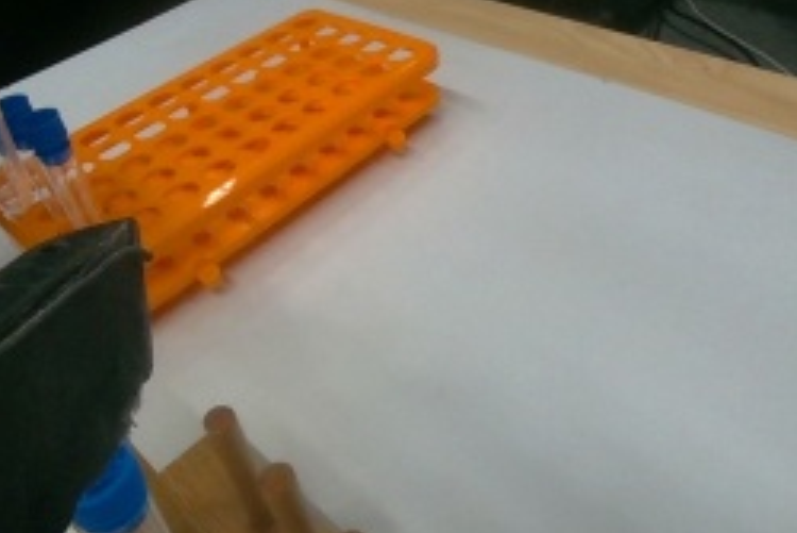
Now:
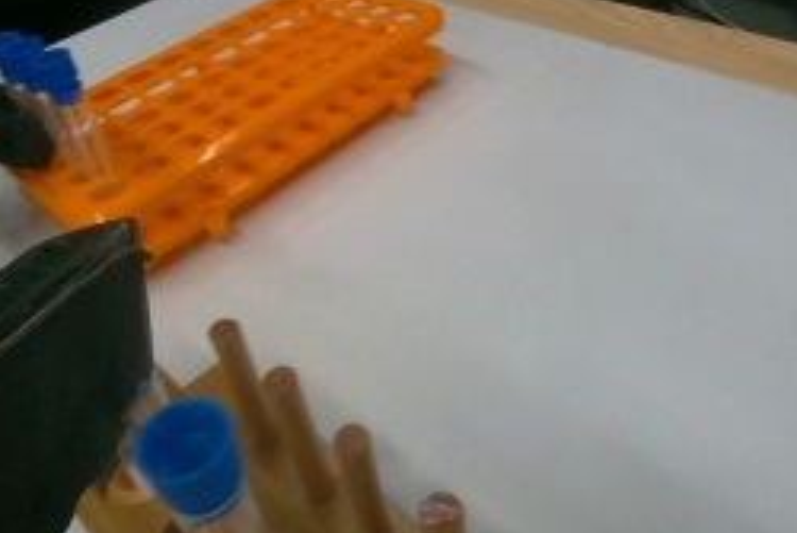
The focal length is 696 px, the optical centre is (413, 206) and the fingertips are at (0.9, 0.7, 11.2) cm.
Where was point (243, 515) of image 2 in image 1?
out of view
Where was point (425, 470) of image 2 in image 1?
out of view
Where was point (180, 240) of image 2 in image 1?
[172, 292]
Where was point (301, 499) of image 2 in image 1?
out of view
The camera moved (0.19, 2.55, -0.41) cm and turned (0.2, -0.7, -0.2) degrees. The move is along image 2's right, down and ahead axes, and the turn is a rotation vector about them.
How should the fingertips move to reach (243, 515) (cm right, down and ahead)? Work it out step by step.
Same point in image 1: out of view, so can't triangulate
Estimated depth ≈ 13.1 cm
Right of the camera = (x − centre x) × depth ÷ focal length = (243 − 413) × 13.1 ÷ 696 = -3.2 cm
Down from the camera = (y − centre y) × depth ÷ focal length = (515 − 206) × 13.1 ÷ 696 = 5.8 cm
From the fingertips = (right, down, depth) − fingertips = (-3.2, 5.8, 13.1) − (0.9, 0.7, 11.2) = (-4.1, 5.1, 1.9) cm
Between the fingers? no
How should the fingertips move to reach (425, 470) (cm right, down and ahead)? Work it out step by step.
Same point in image 1: out of view, so can't triangulate
Estimated depth ≈ 24.2 cm
Right of the camera = (x − centre x) × depth ÷ focal length = (425 − 413) × 24.2 ÷ 696 = 0.4 cm
Down from the camera = (y − centre y) × depth ÷ focal length = (470 − 206) × 24.2 ÷ 696 = 9.2 cm
From the fingertips = (right, down, depth) − fingertips = (0.4, 9.2, 24.2) − (0.9, 0.7, 11.2) = (-0.5, 8.5, 13.0) cm
Between the fingers? no
